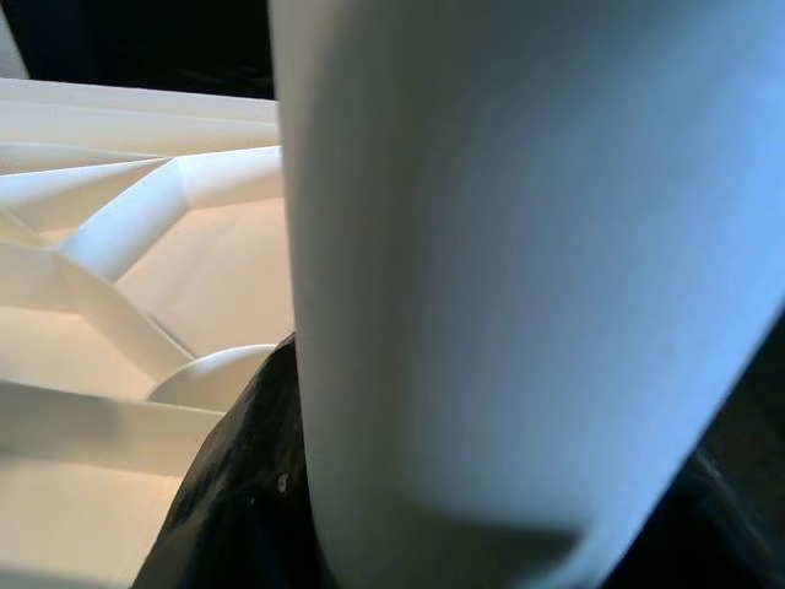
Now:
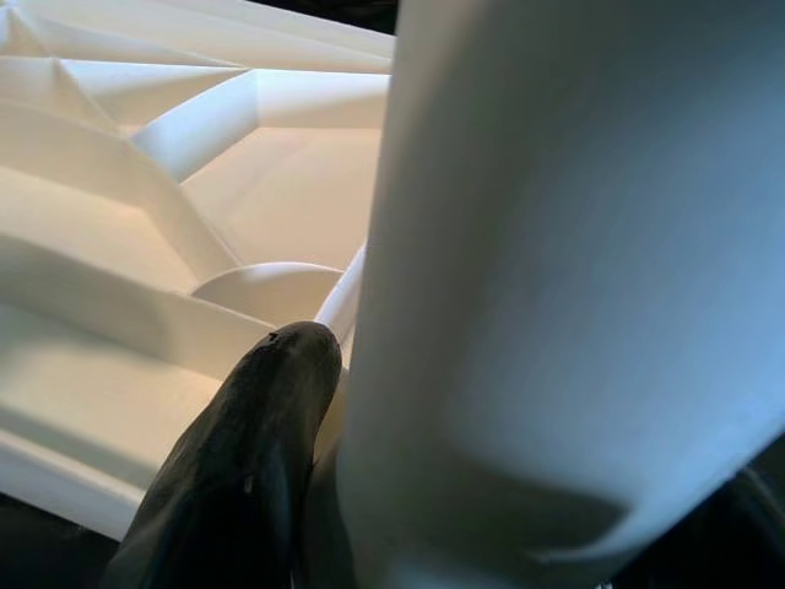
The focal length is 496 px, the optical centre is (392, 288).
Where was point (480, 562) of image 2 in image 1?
out of view
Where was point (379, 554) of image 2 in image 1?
out of view
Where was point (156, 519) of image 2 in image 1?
out of view
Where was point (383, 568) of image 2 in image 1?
out of view
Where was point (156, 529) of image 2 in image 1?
out of view
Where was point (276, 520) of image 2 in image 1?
out of view
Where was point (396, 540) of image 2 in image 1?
out of view
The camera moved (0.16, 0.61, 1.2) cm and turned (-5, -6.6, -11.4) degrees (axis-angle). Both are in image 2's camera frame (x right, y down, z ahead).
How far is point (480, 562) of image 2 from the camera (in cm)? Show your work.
Same point in image 1: out of view, so can't triangulate
Depth ~ 5.8 cm
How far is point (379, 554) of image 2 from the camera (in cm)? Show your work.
Same point in image 1: out of view, so can't triangulate
Depth ~ 6.1 cm
